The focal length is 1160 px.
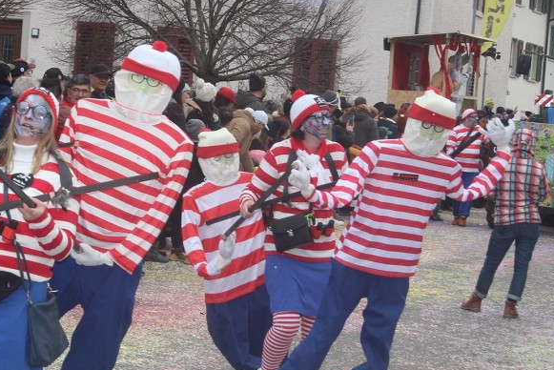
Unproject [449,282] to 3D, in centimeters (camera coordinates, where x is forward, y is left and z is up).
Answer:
(1293, -189, -108)

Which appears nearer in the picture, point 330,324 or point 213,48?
point 330,324

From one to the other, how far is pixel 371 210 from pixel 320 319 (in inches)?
25.8

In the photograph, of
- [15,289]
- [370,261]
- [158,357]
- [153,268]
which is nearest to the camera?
[15,289]

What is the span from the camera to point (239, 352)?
22.8ft

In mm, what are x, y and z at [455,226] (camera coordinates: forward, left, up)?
(19415, -2930, -686)

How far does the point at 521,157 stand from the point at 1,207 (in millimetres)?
7653

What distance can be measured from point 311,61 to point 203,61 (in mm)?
2502

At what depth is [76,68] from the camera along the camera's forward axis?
27661 mm

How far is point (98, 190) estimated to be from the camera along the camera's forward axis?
16.9 feet

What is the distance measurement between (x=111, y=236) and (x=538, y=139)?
45.6 feet

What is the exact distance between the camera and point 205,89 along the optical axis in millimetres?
12767

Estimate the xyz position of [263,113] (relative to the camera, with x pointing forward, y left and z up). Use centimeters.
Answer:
(1330, 15, 82)

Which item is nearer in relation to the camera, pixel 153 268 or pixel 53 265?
pixel 53 265

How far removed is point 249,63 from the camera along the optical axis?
81.9 ft

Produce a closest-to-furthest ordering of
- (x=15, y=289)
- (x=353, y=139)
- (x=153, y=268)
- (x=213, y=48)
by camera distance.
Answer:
(x=15, y=289)
(x=153, y=268)
(x=353, y=139)
(x=213, y=48)

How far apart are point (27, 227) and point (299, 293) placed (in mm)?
2496

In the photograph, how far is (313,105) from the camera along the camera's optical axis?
273 inches

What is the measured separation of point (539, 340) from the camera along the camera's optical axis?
32.6 feet

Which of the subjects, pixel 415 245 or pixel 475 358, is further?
pixel 475 358

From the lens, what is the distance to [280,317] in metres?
6.80

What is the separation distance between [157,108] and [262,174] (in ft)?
4.32

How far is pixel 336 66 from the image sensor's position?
26.8 m
